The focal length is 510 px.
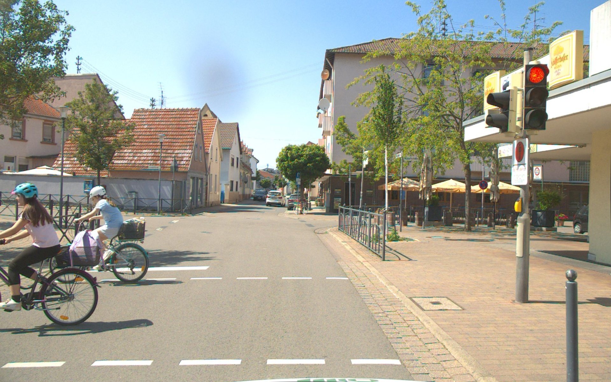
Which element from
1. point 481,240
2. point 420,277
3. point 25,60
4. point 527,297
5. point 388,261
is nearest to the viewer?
point 527,297

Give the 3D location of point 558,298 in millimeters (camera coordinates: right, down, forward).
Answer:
(3391, 1433, 7012)

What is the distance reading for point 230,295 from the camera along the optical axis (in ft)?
23.7

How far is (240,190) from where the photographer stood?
219 ft

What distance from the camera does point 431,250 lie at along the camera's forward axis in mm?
12655

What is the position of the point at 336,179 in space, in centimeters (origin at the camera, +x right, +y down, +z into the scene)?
(206, -68, 4082)

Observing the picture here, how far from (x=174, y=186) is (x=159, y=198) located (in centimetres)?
119

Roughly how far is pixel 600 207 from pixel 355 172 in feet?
98.2

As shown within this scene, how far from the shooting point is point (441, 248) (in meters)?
13.0

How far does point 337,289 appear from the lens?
7681mm

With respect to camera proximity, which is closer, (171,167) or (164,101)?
(171,167)

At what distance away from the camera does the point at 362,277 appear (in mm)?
9007

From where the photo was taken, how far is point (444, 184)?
112 feet

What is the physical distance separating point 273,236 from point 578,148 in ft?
32.4

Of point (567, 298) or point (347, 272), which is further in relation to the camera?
point (347, 272)

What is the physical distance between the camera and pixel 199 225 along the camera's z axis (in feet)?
73.6

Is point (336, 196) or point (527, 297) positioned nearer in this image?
point (527, 297)

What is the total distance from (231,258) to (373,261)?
322 centimetres

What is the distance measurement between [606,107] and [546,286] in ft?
9.48

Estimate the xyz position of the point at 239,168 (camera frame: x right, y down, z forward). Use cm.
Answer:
(-914, -238, 6618)

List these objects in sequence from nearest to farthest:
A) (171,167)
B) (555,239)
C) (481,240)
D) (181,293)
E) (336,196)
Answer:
(181,293)
(481,240)
(555,239)
(171,167)
(336,196)

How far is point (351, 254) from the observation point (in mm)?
12500

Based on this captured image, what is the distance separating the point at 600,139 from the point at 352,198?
30.9 m
